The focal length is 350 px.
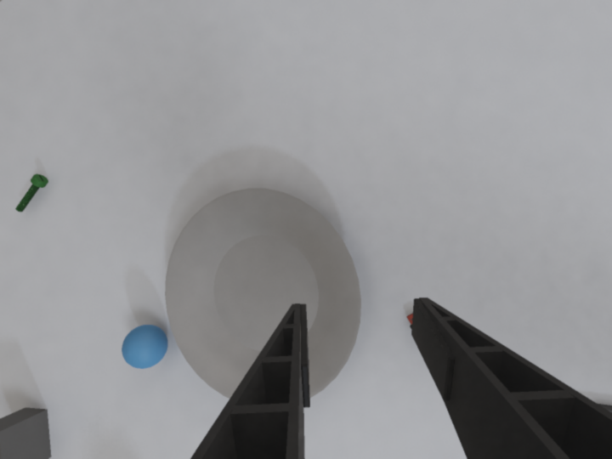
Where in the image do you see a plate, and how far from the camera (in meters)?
(257,284), 0.307 meters

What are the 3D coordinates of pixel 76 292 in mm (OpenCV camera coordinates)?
(-256, 71, 389)

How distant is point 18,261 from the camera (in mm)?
423

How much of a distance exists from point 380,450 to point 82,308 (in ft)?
1.109

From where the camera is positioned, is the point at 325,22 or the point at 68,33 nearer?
the point at 325,22

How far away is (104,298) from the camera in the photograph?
0.375 m

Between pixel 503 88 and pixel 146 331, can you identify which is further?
pixel 146 331

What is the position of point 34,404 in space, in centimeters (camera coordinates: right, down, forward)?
(-32.2, 20.7, 41.4)

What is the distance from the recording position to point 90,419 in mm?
382

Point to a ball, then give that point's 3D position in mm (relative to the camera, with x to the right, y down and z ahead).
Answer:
(144,346), at (-144, 105, 313)

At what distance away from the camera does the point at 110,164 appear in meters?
0.371

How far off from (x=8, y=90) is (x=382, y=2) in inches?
17.89

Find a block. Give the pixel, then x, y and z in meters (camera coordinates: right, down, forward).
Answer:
(25, 434), at (-0.307, 0.225, 0.383)

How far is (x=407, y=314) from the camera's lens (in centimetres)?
26.8

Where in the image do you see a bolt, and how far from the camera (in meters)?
(32,190), 0.400 meters

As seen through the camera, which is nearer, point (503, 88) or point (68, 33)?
point (503, 88)

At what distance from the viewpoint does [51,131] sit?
40.3cm

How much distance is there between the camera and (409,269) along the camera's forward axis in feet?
0.876

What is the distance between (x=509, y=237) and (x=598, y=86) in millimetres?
111

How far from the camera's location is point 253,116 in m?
0.313

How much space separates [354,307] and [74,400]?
35.1 centimetres
